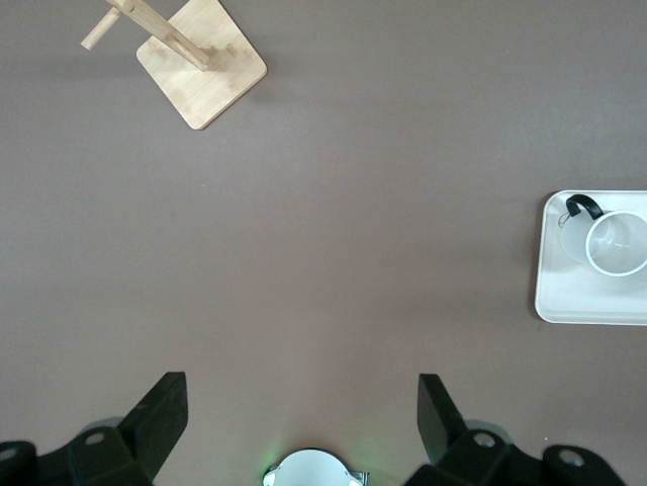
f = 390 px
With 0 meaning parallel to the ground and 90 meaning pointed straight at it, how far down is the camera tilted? about 80°
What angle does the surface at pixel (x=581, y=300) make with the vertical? about 88°
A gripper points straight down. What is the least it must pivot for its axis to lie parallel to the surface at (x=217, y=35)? about 90°
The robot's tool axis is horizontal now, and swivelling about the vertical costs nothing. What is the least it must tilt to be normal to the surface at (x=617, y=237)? about 87°
